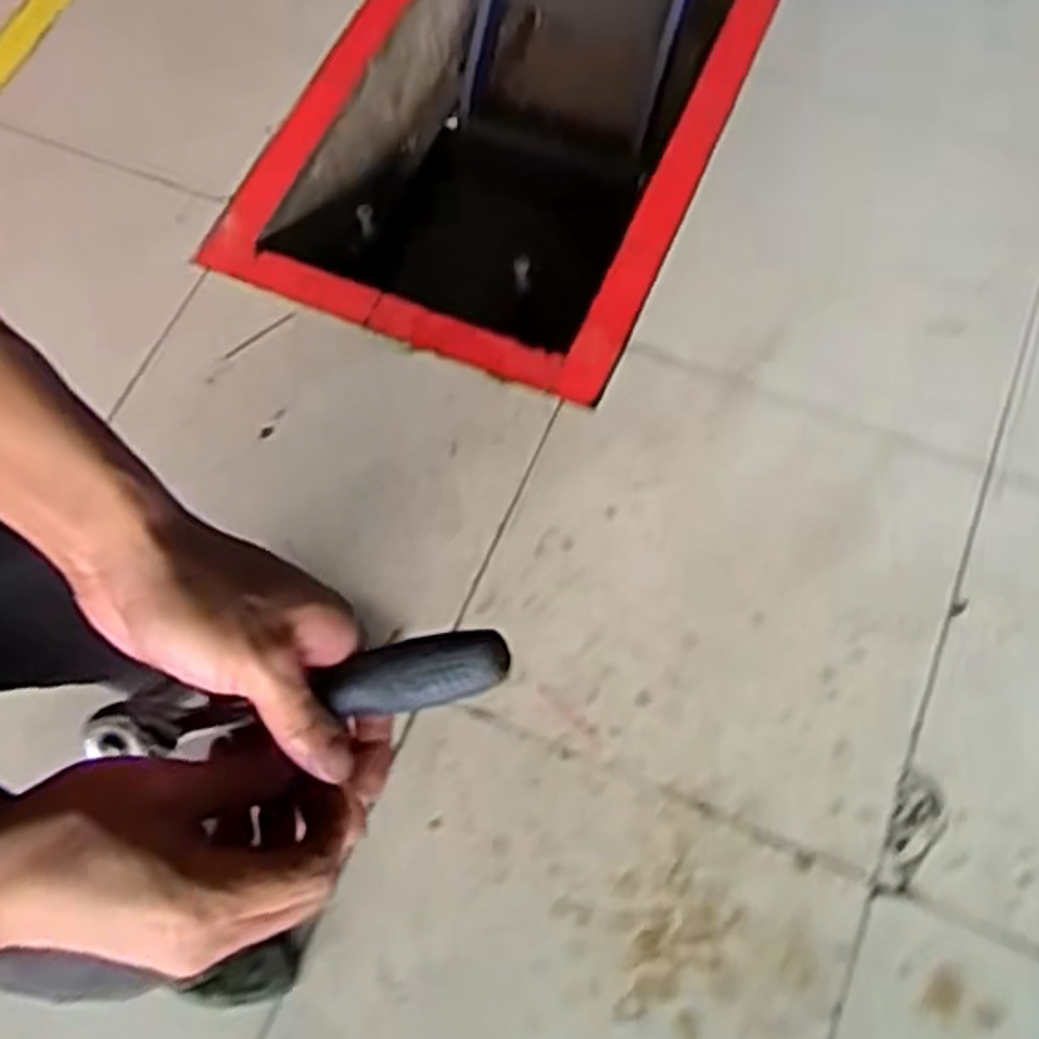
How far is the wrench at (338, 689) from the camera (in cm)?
48.1
